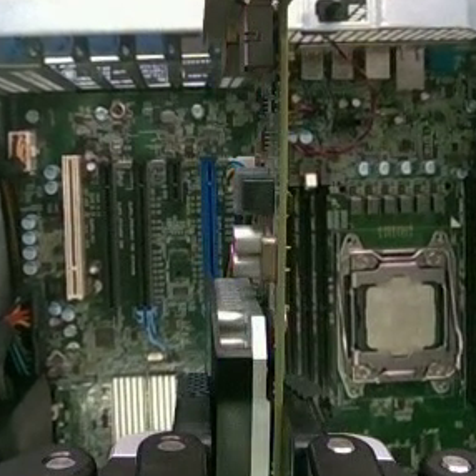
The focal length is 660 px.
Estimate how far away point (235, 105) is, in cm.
40.3
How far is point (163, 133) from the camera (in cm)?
40.2
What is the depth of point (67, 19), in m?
0.249
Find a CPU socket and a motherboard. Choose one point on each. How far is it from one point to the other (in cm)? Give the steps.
CPU socket: at (398, 297), depth ≈ 40.2 cm
Motherboard: at (411, 340), depth ≈ 40.4 cm
Difference across the image ≈ 2.8 cm
Depth difference = 40.4 − 40.2 = 0.2 cm
Straight-line distance = √(difference across the image² + depth difference²) = √(2.8² + 0.2²) = 2.8 cm
